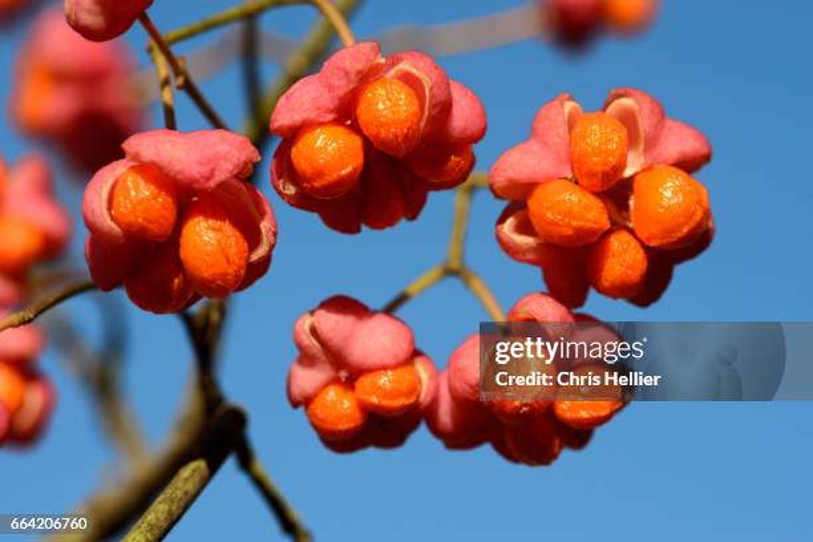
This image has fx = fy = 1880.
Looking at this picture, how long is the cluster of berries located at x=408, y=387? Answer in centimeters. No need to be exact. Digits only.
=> 2
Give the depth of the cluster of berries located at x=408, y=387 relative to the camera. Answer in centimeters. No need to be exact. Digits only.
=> 13
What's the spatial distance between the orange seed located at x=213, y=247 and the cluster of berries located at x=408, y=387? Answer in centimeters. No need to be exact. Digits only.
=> 2
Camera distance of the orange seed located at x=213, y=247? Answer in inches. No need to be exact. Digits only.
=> 5
